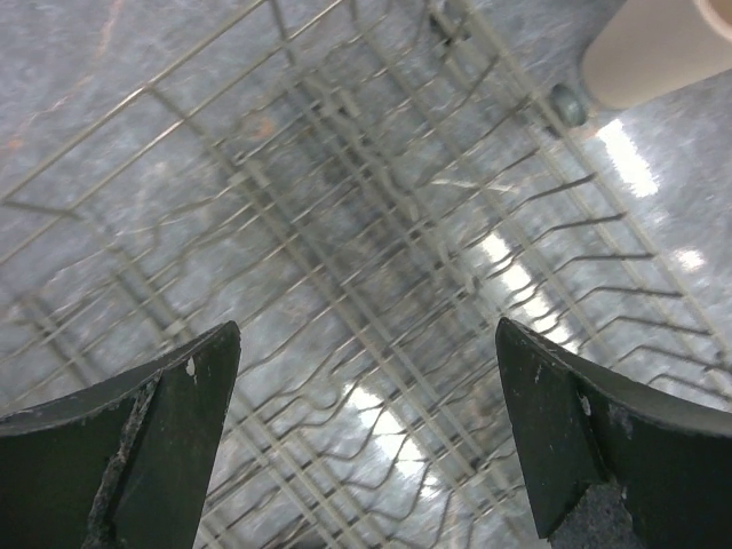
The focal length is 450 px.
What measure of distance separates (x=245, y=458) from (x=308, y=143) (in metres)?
0.244

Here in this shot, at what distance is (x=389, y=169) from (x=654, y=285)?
0.773ft

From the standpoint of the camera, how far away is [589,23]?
1.165 feet

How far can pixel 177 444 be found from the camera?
10.3cm

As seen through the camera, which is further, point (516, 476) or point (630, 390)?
point (516, 476)

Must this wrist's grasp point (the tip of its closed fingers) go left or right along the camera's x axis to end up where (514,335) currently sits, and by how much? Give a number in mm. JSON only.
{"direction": "right", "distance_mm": 43}

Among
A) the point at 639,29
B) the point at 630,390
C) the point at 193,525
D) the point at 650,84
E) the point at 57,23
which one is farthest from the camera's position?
the point at 57,23

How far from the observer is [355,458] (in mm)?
346

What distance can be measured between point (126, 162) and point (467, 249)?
266 mm

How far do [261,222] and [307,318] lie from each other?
3.17 inches

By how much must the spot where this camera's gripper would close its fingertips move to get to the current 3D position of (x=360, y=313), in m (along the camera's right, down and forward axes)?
(-0.007, 0.010, 0.195)

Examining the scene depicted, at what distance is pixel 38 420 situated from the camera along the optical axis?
2.86 inches

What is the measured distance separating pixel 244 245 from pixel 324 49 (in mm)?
161

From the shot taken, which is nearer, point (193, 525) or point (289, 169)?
point (193, 525)

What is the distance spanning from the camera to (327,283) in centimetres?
34.2

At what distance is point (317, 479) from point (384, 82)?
12.22 inches

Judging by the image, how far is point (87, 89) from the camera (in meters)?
0.329

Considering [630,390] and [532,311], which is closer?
[630,390]

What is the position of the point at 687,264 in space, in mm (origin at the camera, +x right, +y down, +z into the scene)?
(259, -9, 364)

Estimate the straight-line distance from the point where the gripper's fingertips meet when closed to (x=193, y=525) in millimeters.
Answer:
72

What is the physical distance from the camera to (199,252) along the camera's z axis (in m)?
0.335

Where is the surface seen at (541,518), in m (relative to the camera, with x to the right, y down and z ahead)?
(0.042, 0.060, 0.111)

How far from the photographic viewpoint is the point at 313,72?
0.340m

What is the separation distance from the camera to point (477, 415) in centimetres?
35.2

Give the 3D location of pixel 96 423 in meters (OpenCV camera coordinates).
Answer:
(-0.046, 0.024, 0.073)

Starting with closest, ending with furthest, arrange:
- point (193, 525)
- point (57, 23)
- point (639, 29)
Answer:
point (193, 525)
point (639, 29)
point (57, 23)

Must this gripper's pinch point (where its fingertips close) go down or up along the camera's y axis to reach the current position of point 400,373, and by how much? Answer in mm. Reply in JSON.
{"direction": "down", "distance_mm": 57}
